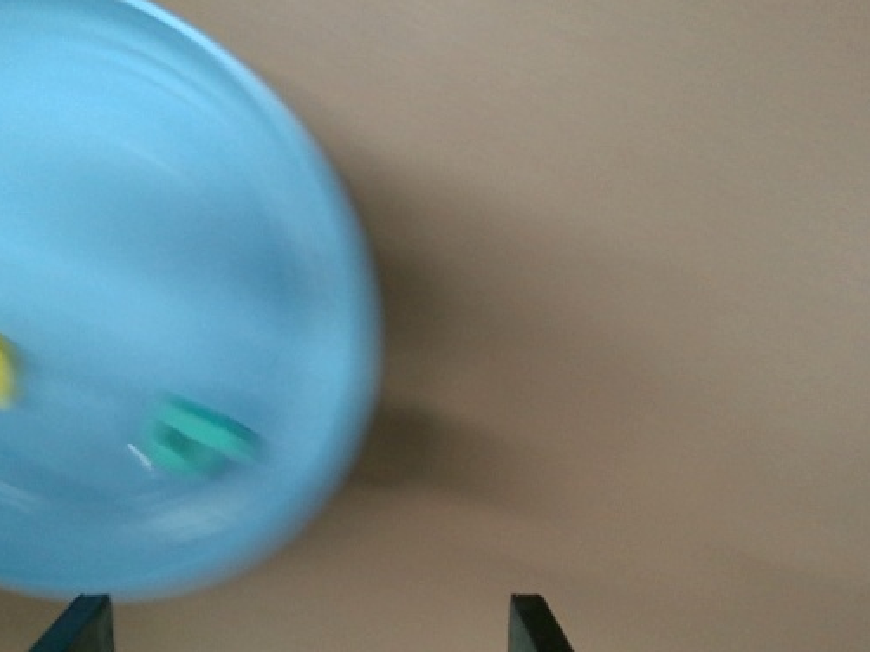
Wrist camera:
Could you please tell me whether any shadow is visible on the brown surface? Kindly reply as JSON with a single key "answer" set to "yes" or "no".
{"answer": "yes"}
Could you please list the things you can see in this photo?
Blue plate, green object, partial yellow object, brown surface, gripper fingertips
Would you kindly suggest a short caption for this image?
Blurry overhead view of a tabletop scene
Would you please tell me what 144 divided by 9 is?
16
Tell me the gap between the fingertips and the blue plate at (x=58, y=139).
6.1 inches
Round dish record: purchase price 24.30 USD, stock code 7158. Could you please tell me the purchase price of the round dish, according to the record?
24.30 USD
